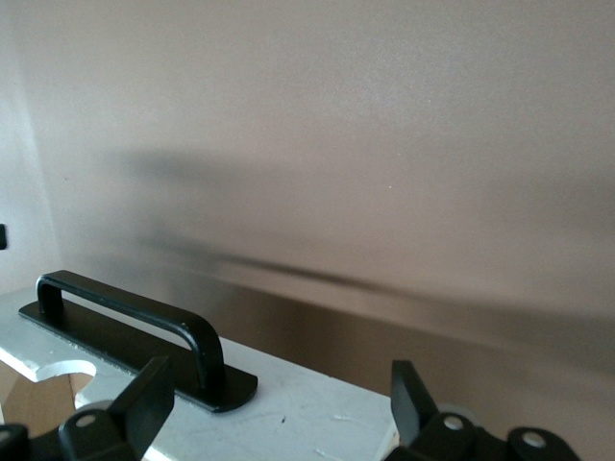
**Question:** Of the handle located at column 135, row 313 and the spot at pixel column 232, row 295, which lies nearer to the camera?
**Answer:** the handle located at column 135, row 313

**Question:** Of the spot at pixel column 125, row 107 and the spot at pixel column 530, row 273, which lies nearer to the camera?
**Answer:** the spot at pixel column 530, row 273

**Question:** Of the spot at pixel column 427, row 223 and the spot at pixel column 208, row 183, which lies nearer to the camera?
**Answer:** the spot at pixel column 427, row 223

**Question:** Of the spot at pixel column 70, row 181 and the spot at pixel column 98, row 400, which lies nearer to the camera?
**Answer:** the spot at pixel column 98, row 400

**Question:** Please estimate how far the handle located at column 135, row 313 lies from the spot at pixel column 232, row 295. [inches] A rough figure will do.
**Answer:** 7 inches

